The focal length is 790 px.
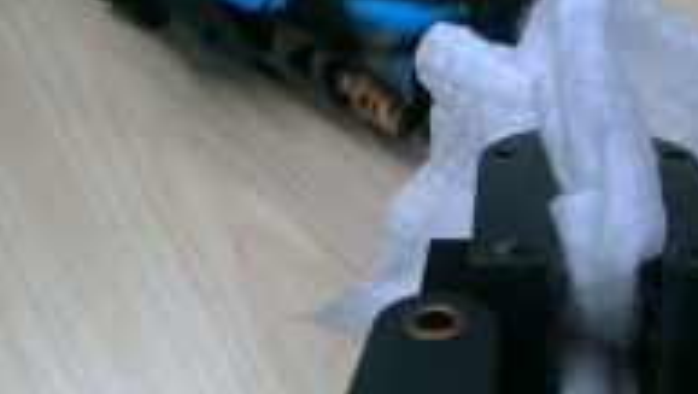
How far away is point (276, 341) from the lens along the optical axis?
0.553 feet

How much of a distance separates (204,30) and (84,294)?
0.063 meters

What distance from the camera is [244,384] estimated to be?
165 millimetres

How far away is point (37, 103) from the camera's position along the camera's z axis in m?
0.223

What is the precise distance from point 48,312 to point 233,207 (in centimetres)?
4.3

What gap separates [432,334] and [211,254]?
0.400 ft

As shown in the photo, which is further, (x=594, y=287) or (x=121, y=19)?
(x=121, y=19)

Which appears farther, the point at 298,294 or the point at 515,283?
the point at 298,294

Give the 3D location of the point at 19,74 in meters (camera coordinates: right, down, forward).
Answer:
(-0.087, -0.034, 0.231)

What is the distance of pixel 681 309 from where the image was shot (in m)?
0.070

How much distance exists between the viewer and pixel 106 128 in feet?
0.700

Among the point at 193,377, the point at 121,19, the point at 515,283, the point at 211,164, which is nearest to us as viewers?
the point at 515,283

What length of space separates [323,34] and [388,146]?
0.114 feet

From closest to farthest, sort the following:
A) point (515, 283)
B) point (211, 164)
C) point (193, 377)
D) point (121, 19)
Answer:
point (515, 283) < point (193, 377) < point (211, 164) < point (121, 19)

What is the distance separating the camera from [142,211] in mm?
195

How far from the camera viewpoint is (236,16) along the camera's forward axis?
0.184 meters

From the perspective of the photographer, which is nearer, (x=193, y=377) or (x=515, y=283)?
(x=515, y=283)

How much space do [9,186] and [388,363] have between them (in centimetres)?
16.7

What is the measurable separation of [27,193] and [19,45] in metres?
0.055

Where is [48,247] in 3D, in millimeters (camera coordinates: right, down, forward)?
(-66, 11, 194)

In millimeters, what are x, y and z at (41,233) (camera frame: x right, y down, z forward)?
(-69, 8, 197)

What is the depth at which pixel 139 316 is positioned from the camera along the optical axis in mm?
179

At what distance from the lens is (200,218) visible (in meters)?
0.191
